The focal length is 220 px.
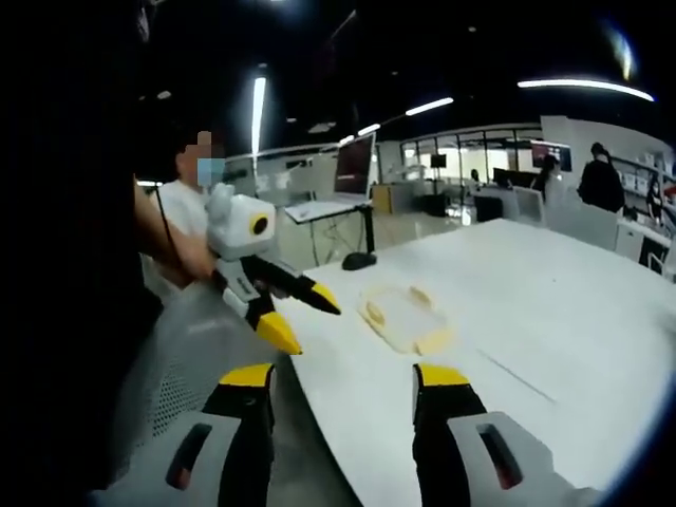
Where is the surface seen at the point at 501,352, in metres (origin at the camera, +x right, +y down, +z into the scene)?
(0.237, 0.136, 0.250)

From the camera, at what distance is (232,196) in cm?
23.2

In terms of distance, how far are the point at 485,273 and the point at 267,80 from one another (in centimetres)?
342.8

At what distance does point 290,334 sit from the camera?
20.7 cm

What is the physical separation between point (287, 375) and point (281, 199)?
16.684 ft

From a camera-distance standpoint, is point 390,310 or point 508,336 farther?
point 390,310

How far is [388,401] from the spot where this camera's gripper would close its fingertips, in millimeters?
157

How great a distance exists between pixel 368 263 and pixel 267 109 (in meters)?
4.179

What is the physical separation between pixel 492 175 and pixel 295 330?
19.068 ft

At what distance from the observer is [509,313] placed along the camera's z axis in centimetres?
32.4

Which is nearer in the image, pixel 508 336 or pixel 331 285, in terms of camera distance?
pixel 508 336

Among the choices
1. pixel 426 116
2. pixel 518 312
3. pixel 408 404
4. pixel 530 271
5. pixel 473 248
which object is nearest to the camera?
pixel 408 404

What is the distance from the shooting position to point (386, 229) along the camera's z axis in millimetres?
4045

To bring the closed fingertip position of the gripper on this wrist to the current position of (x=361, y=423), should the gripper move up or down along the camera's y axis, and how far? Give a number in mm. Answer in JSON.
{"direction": "down", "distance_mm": 127}

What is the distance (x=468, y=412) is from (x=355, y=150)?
884 millimetres

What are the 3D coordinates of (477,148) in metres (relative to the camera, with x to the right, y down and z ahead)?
(3.396, -2.799, 4.305)

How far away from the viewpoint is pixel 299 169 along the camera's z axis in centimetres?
486.2

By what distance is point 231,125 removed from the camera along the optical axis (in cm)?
334.6

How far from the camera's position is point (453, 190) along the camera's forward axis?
470.8 centimetres

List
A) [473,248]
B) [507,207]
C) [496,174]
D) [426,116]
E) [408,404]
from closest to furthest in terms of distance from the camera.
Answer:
1. [408,404]
2. [473,248]
3. [507,207]
4. [496,174]
5. [426,116]

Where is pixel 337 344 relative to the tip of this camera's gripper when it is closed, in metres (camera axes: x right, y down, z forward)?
(-0.017, 0.078, 0.211)

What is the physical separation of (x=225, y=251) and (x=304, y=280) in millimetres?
105

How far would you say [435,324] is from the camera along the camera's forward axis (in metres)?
0.346

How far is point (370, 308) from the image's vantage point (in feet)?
1.231

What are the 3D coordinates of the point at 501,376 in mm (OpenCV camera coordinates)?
(212, 154, 212)

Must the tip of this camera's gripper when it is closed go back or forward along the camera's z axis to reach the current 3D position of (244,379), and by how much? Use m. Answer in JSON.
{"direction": "back", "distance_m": 0.044}

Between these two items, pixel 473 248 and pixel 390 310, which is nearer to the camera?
pixel 390 310
